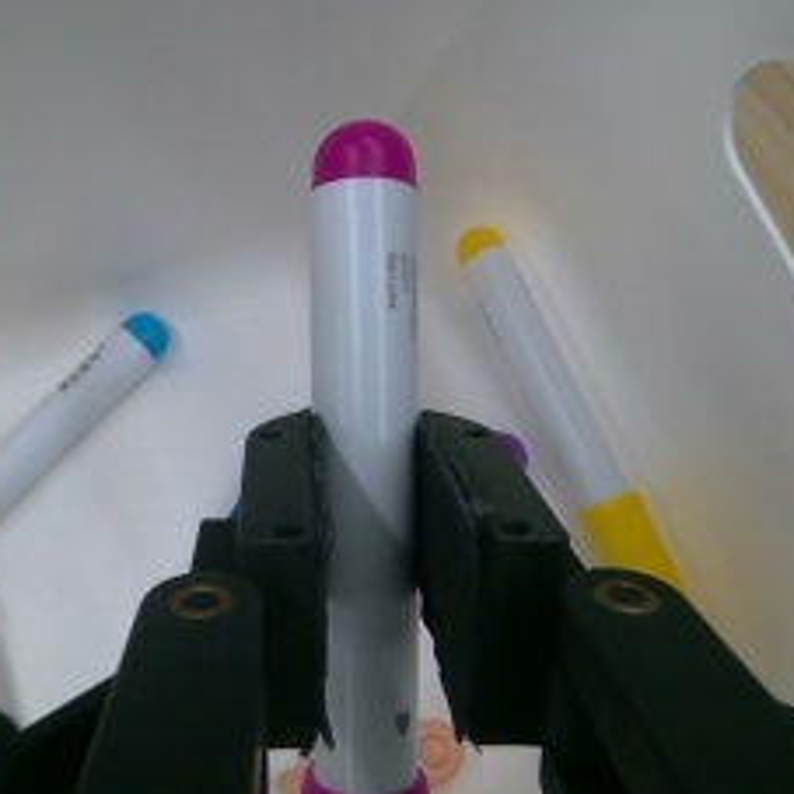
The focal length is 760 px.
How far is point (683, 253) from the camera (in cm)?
17.4
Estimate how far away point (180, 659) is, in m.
0.06
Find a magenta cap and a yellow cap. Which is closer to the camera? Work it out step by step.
Magenta cap: at (365, 148), depth ≈ 10.5 cm
Yellow cap: at (477, 236), depth ≈ 23.2 cm
Comparison: 10.5 < 23.2
Closer: magenta cap
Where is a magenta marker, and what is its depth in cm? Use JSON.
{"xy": [365, 785], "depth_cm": 9.7}
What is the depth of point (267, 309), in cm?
23.9
